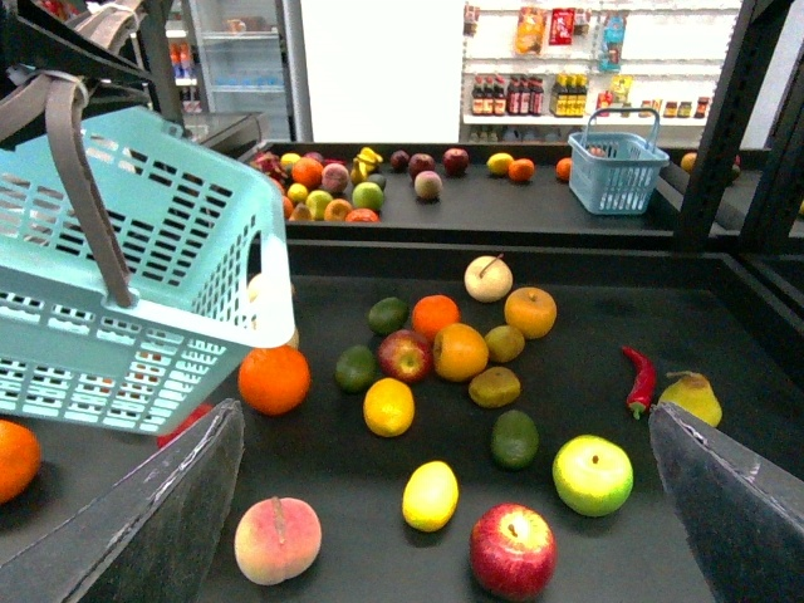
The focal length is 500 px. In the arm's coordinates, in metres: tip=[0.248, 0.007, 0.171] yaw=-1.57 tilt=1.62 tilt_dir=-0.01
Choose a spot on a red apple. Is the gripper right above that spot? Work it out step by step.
Red apple: at (513, 550)
Going straight down, the gripper lands: below the image
Error right in the image ≈ 0.085 m
Error up in the image ≈ 0.224 m
Image right, in the arm's axes = (cos(yaw), sin(yaw)) = (cos(-1.57), sin(-1.57)) = (0.001, -1.000)
Image up, in the arm's axes = (-sin(yaw), cos(yaw)) = (1.000, 0.001)
Move = error right × image right + error up × image up = 0.085 × (0.001, -1.000) + 0.224 × (1.000, 0.001) = (0.224, -0.085) m
Goal = tip + move = (0.248, 0.007) + (0.224, -0.085) = (0.472, -0.078) m
Distance to move = √(0.224² + (-0.085)²) = 0.240 m
Lined up (within 0.02 m)? 0.240 ≥ 0.02, so no
